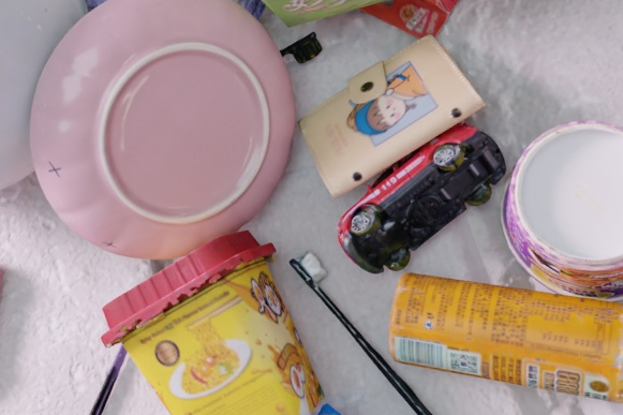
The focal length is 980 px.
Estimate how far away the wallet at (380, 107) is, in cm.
66.8
